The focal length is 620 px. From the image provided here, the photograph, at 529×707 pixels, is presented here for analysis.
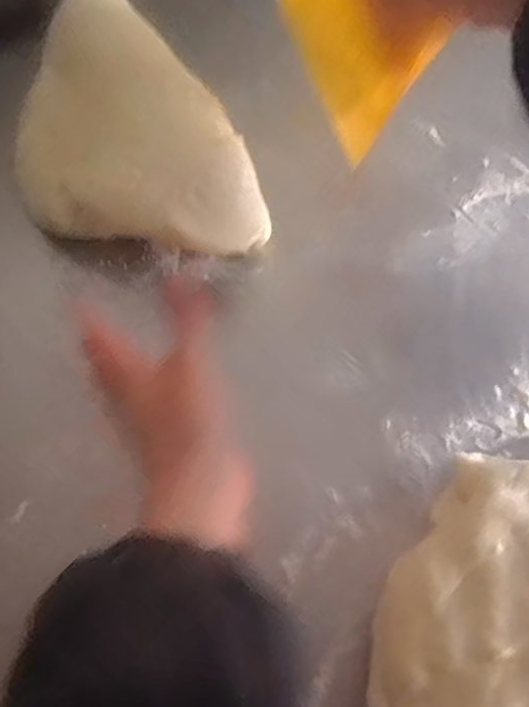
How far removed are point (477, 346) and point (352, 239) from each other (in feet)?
0.370

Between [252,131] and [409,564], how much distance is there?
33.2 cm

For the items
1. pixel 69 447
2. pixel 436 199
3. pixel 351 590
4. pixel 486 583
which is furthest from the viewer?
pixel 436 199

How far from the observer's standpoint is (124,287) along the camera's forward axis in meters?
0.424

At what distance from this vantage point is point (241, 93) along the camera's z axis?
1.662 feet

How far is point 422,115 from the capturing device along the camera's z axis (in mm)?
484

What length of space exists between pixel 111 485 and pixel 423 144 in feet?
1.107

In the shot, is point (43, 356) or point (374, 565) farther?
point (43, 356)

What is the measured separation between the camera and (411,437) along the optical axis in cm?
37.9

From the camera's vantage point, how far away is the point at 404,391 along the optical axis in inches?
15.52

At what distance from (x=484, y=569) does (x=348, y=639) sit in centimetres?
8.4

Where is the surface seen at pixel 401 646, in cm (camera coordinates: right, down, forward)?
(6.6, 14.2, 30.2)

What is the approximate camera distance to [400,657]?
299 millimetres

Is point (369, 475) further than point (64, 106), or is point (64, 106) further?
point (64, 106)

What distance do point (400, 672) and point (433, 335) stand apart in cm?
20.6

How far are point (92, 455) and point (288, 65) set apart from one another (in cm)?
34.5

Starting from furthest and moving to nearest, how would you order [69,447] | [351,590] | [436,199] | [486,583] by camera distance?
1. [436,199]
2. [69,447]
3. [351,590]
4. [486,583]

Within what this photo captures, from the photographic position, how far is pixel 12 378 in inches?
15.71

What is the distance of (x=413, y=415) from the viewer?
386mm

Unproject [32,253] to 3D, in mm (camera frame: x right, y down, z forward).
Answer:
(-165, -71, 438)

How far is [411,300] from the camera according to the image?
0.421m

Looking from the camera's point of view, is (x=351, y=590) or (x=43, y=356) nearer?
(x=351, y=590)

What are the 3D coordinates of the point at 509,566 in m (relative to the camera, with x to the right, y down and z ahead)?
(0.116, 0.101, 0.298)
